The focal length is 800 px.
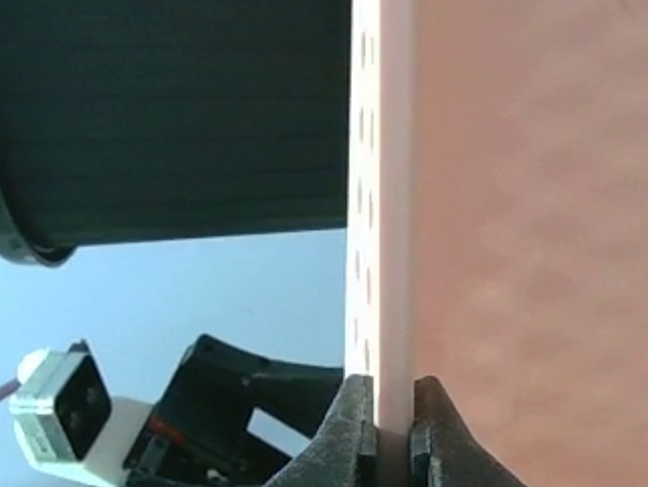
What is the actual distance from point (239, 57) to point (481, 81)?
0.130 metres

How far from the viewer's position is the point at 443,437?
0.104 metres

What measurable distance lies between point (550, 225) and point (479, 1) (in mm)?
51

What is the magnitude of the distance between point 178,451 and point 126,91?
0.754 ft

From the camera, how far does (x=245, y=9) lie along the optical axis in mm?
270

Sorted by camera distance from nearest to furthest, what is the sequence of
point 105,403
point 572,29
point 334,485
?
point 334,485
point 572,29
point 105,403

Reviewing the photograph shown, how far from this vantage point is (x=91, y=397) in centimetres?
42.0

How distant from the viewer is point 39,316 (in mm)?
822

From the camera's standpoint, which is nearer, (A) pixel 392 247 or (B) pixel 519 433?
(A) pixel 392 247

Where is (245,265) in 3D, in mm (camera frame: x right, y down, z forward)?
(-80, 24, 838)

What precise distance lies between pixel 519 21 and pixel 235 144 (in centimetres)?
14.9

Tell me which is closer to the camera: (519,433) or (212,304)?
(519,433)

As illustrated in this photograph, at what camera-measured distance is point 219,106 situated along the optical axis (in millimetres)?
284

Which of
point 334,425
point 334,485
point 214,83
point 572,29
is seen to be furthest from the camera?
point 214,83

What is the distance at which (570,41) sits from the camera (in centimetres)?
16.8

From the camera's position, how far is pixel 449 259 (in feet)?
0.567

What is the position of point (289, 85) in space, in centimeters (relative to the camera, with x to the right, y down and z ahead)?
(-1.1, -5.5, 28.6)

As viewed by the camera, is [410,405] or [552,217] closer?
[410,405]

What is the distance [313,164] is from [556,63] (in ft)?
0.486

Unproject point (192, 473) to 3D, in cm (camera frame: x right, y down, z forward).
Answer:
(-7.1, 12.5, 43.2)

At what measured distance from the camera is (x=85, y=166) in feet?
0.929

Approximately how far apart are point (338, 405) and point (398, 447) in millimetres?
20

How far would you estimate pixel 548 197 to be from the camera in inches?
6.89
